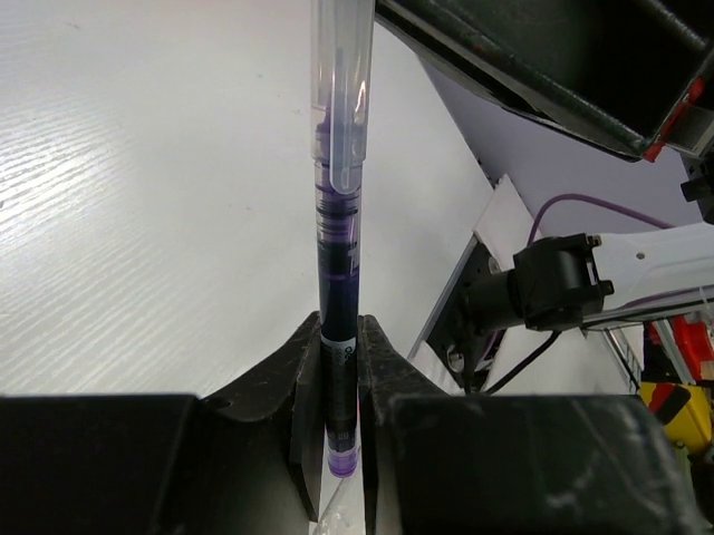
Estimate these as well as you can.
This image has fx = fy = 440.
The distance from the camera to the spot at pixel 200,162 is 309 mm.
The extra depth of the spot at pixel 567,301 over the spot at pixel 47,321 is 171 mm.
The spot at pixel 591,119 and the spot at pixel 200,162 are 276 mm apart.
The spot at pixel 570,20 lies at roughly 78 mm from the camera.
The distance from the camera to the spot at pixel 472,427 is 32 mm.
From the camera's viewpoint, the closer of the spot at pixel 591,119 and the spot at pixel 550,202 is the spot at pixel 591,119.
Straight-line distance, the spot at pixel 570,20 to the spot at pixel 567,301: 351 mm.
